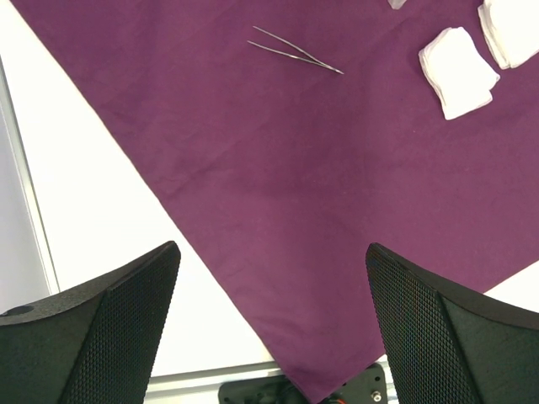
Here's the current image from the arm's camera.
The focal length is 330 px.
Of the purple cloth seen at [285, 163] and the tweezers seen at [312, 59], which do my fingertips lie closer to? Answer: The purple cloth
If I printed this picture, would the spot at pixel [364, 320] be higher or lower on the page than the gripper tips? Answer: Lower
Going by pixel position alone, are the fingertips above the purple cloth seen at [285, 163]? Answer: No
